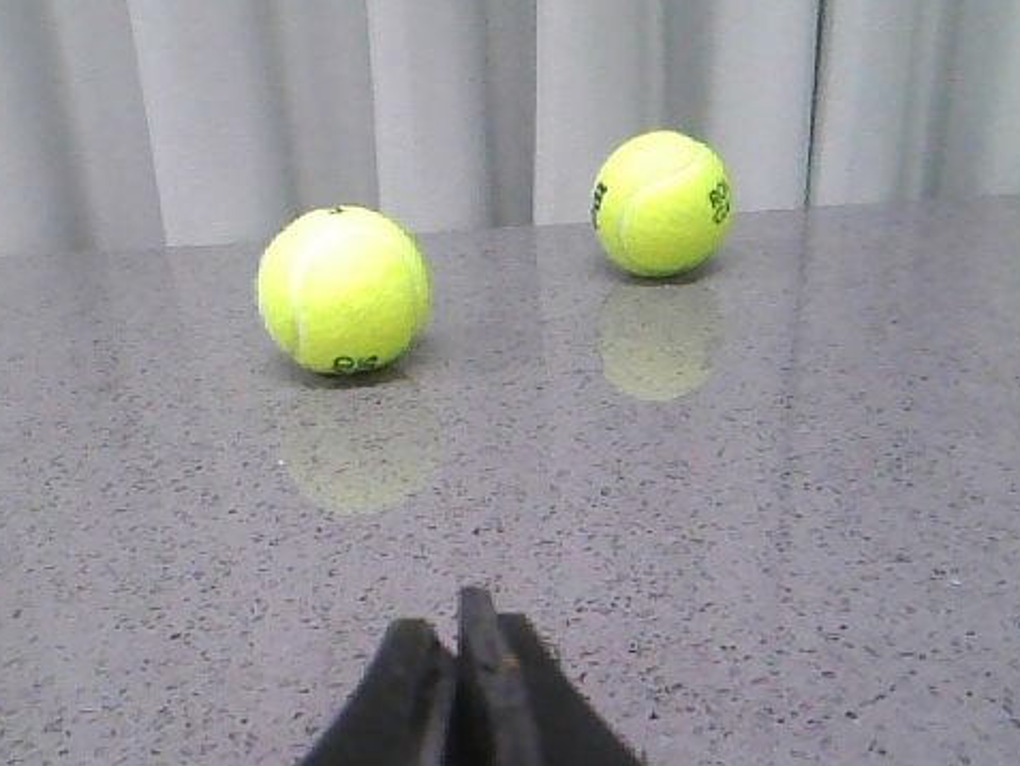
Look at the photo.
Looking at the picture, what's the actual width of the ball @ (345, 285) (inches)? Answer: 2.8 in
